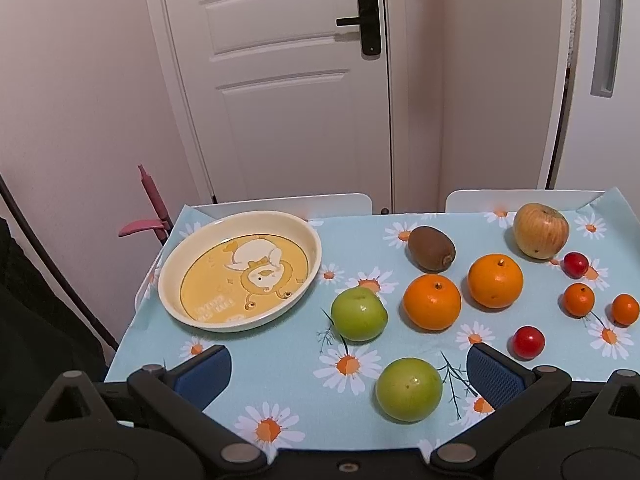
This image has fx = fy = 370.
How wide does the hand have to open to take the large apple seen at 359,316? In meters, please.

~0.048 meters

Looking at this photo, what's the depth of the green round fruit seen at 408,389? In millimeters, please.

~261 millimeters

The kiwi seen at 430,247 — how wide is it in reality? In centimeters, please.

~6.1 centimeters

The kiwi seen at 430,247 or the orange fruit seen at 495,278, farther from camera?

The kiwi

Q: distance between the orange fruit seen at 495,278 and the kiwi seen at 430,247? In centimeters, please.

~8.9 centimeters

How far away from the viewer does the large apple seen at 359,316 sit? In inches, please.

~12.9 inches

